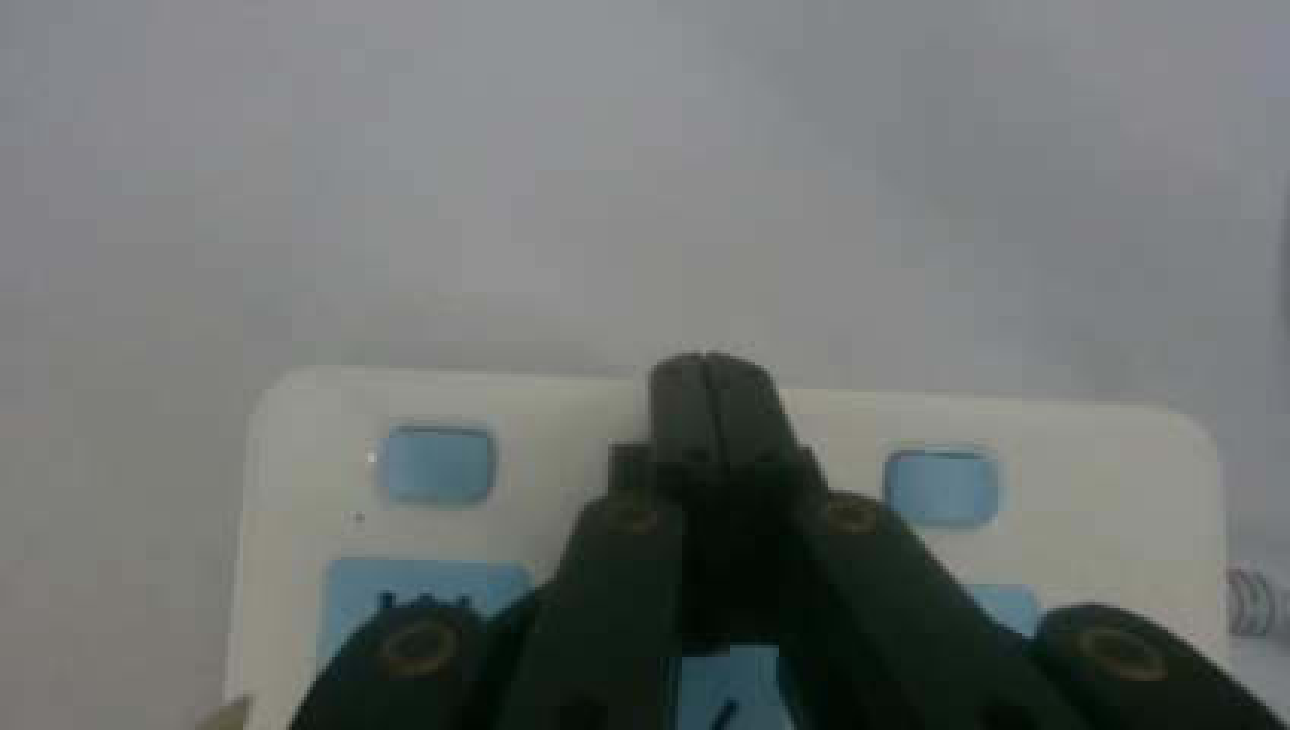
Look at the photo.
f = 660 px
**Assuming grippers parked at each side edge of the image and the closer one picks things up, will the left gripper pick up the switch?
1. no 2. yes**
2

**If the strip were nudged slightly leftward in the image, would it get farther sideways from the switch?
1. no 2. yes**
1

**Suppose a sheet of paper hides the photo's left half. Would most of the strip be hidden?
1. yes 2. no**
2

